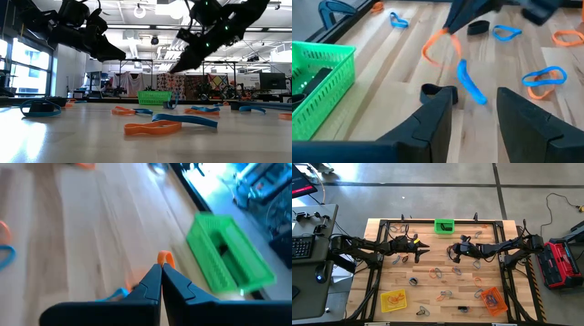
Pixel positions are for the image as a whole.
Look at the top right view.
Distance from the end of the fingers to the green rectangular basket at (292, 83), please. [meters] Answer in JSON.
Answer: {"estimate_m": 0.341}
